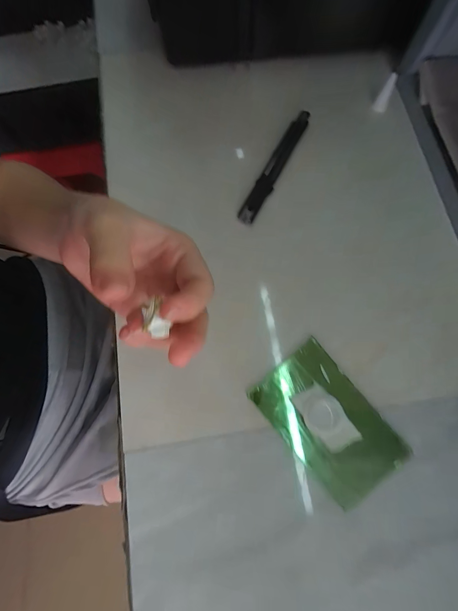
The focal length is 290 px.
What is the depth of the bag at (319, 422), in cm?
21.2
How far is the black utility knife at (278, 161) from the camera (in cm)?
27.0
